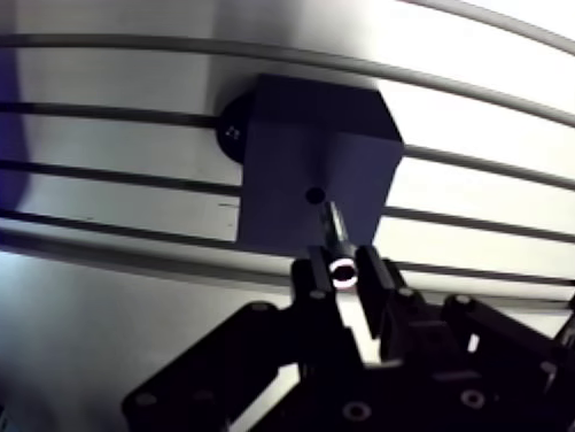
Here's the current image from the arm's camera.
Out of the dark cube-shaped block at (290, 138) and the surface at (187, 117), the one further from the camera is the surface at (187, 117).
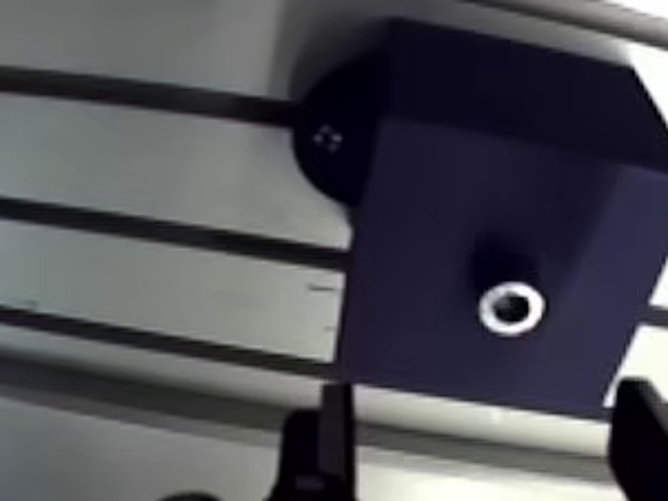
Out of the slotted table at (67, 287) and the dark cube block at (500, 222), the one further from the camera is the slotted table.
